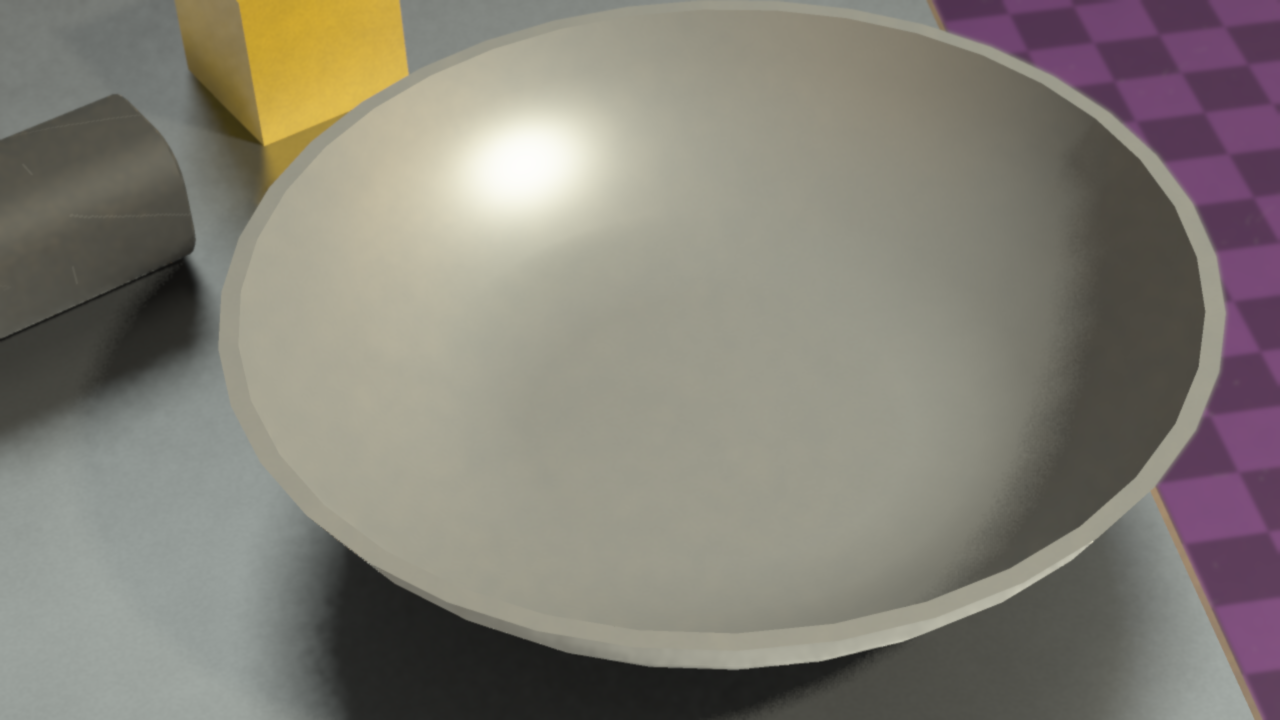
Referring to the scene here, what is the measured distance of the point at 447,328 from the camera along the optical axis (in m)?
0.395

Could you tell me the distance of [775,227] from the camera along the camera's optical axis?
0.414 metres

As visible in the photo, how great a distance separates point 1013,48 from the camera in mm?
1879

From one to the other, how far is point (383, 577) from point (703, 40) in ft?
0.382

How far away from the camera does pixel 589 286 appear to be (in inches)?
16.09

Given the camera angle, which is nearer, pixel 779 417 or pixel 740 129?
pixel 779 417

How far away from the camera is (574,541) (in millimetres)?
363

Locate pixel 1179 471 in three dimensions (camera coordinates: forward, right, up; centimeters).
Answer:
(151.7, 34.7, -7.2)

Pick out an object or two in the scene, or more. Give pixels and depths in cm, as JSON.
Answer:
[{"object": "bowl", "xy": [721, 330], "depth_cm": 39.9}]

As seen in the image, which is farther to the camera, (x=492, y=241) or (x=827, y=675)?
(x=492, y=241)

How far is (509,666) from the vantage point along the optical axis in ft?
1.148

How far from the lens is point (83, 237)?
40.3 cm

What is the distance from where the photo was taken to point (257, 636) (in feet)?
1.169

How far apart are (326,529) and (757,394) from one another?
90 millimetres

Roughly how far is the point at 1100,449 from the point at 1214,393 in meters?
1.256

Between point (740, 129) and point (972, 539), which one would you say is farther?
point (740, 129)

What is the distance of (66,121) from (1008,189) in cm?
16.3

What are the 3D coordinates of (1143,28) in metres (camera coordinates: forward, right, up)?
(1.893, 0.404, 0.266)
